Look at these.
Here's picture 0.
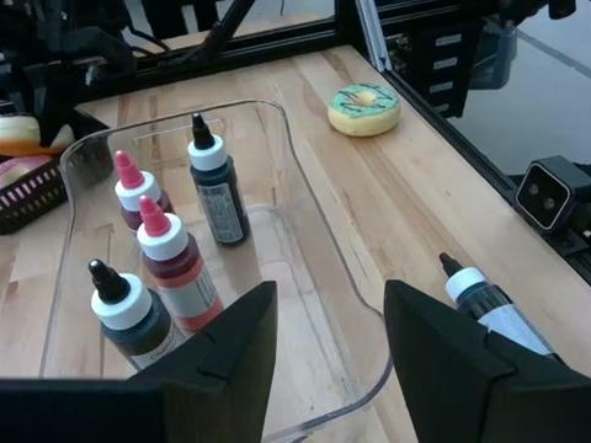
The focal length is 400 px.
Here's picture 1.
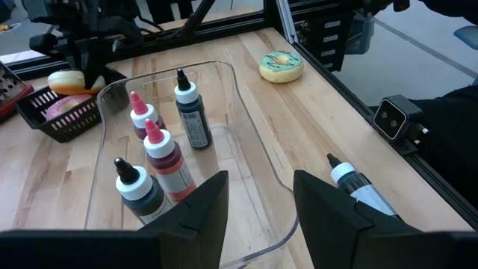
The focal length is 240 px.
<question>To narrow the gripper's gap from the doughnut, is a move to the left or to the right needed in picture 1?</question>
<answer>left</answer>
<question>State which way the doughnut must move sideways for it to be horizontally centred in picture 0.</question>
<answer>right</answer>
